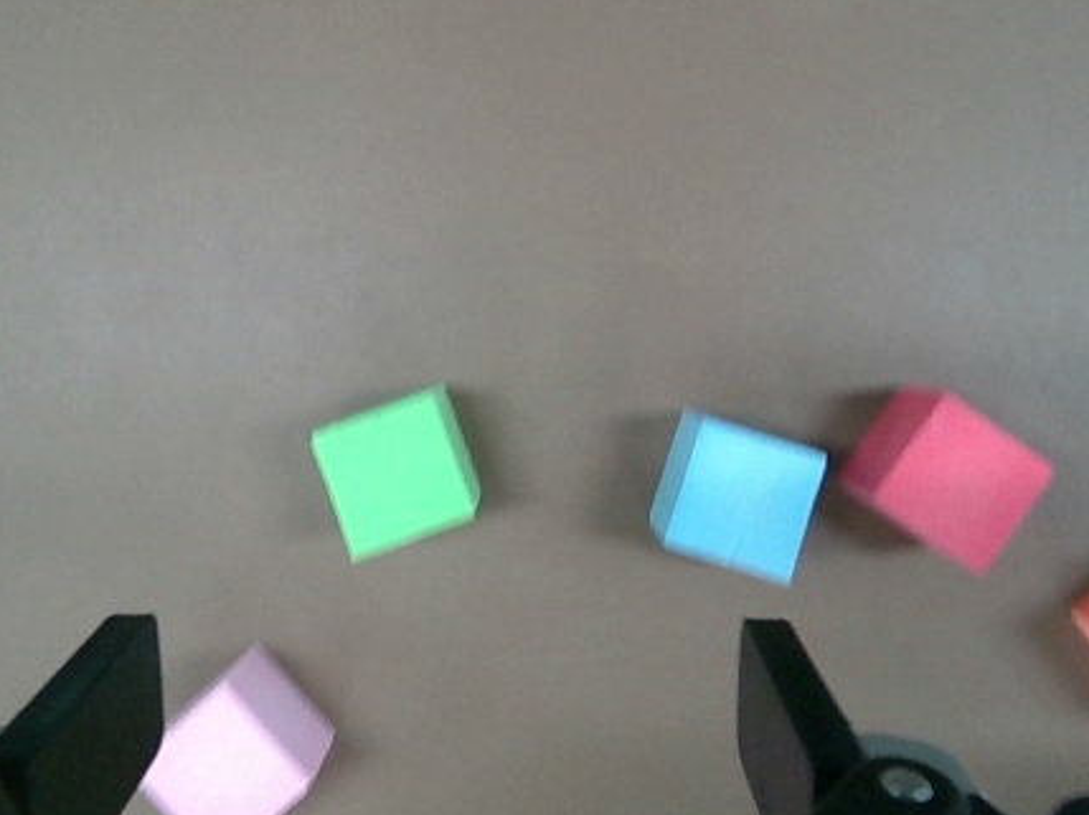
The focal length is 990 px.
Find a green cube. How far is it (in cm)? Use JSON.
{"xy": [397, 468], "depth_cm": 45.3}
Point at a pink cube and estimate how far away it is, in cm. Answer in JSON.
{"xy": [239, 755], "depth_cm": 45.3}
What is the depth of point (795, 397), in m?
0.511
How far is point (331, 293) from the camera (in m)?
0.516
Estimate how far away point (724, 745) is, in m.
0.506
